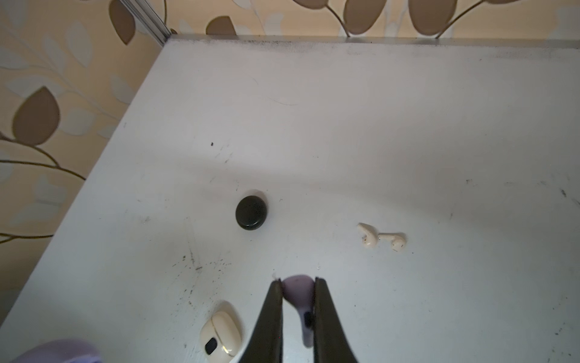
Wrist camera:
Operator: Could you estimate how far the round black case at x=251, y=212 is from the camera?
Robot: Looks like 305 millimeters.
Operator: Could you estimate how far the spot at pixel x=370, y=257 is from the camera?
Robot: Looks like 267 millimeters.
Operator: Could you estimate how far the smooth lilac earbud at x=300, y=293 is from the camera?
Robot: Looks like 93 millimeters.
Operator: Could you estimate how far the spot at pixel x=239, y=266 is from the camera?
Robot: Looks like 301 millimeters.
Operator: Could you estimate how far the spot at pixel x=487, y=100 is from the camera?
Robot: Looks like 302 millimeters.
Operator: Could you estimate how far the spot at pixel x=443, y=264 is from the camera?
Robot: Looks like 248 millimeters.
